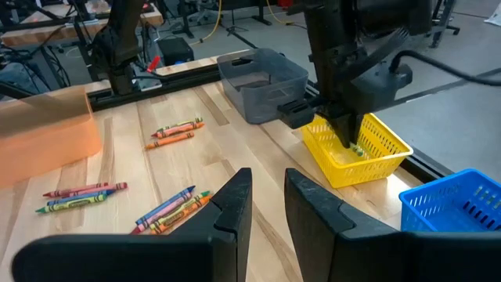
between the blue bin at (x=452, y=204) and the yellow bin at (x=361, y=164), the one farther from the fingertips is the blue bin.
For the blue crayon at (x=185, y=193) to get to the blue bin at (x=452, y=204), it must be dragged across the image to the right.
